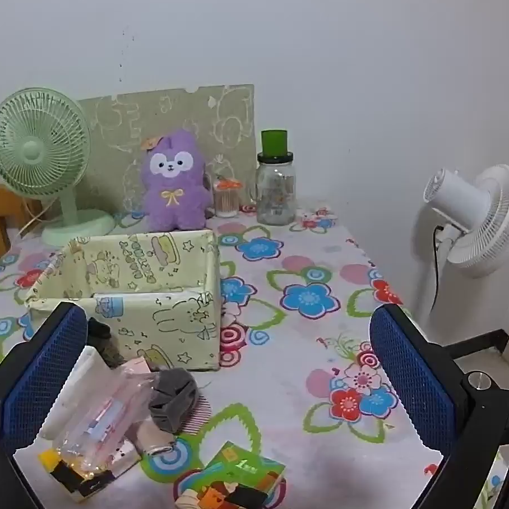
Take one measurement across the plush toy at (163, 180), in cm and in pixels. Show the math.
Physical size ≈ 13.0 cm
Opposite edges: (142, 182), (203, 178)
Size in pixels = √((203 − 142)² + (182 − 178)²) = 61 px
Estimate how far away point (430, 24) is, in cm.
68.4
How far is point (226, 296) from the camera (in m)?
0.466
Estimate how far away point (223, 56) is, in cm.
71.7
